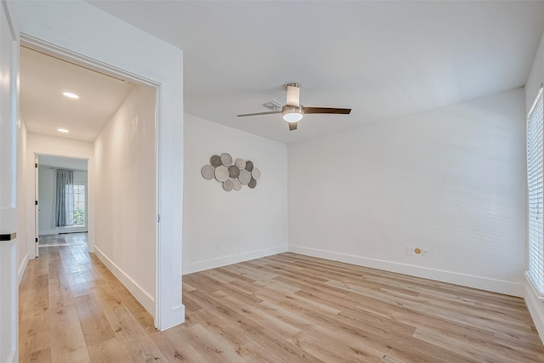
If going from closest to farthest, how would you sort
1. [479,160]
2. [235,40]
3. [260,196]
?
[235,40]
[479,160]
[260,196]

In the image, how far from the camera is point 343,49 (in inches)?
84.6

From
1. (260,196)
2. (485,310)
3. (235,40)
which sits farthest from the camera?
(260,196)

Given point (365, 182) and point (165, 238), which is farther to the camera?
point (365, 182)

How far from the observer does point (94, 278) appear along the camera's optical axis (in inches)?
136

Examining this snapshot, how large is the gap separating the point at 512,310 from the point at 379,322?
4.70 ft

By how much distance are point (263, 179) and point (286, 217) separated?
102cm

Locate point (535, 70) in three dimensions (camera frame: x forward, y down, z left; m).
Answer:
(2.27, -1.02, -2.43)

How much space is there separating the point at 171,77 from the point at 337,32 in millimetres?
1443

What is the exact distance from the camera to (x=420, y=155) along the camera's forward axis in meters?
3.57

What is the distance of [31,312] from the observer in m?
2.38

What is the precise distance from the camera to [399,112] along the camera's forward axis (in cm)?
361

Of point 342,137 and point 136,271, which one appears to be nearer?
point 136,271

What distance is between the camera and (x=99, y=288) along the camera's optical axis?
120 inches

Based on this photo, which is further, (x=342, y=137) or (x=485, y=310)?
(x=342, y=137)

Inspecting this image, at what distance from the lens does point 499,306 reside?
2.54 metres

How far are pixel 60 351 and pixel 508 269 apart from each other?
14.5 feet

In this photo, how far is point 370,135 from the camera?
161 inches

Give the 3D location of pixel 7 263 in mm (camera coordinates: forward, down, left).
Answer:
(1225, 410, 1317)

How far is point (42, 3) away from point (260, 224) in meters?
4.00

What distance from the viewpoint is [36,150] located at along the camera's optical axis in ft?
15.5

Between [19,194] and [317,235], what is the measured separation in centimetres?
507

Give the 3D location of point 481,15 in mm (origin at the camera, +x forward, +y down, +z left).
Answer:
(1743, -1173, -1483)
